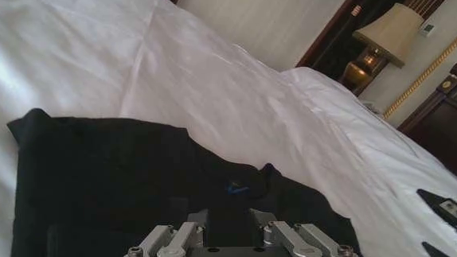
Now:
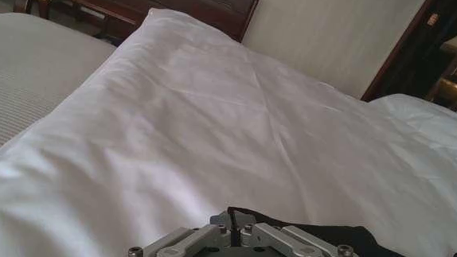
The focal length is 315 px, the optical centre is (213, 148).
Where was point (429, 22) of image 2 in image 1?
[353, 13]
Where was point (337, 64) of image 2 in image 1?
[269, 39]
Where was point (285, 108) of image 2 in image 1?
[168, 45]
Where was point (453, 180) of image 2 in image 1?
[308, 128]
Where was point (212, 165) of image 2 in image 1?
[47, 56]
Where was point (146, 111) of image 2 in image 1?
out of view
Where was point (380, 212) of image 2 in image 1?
[211, 126]
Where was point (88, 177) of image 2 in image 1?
out of view
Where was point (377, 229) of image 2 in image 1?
[198, 134]
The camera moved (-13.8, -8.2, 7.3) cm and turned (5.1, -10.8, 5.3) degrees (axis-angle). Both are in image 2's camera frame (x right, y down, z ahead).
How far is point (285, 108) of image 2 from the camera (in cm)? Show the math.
In image 1: (168, 45)
Lens distortion: small
Without the rotation = (168, 45) rotated by (-5.1, 10.8, -5.3) degrees = (220, 78)
Parallax in x = 220 - 285 = -65 px
Pixels from centre = 220 - 213 = 7 px
Depth = (focal length * move right - pixels from centre * move ahead) / parallax = (315 * (-13.8) - 7 * 7.3) / (-65) = (-4347 - 51.1) / (-65) = -4398.1 / (-65) = 67.7 cm
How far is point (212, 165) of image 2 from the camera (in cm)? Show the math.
In image 1: (47, 56)
Lens distortion: small
Without the rotation = (47, 56) rotated by (-5.1, 10.8, -5.3) degrees = (113, 103)
Parallax in x = 113 - 212 = -99 px
Pixels from centre = 113 - 213 = -100 px
Depth = (focal length * move right - pixels from centre * move ahead) / parallax = (315 * (-13.8) - (-100) * 7.3) / (-99) = (-4347 - (-730)) / (-99) = -3617 / (-99) = 36.5 cm
